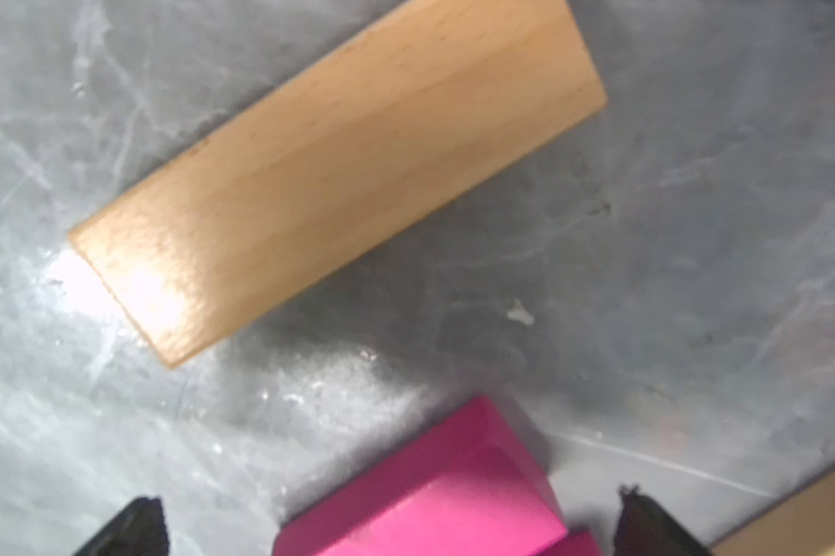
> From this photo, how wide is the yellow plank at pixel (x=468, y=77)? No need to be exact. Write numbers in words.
Three centimetres.
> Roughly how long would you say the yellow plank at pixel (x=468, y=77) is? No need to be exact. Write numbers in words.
Nine centimetres.
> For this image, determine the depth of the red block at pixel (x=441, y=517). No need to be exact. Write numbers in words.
Eleven centimetres.
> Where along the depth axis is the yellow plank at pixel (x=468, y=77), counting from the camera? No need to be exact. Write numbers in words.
Eight centimetres.
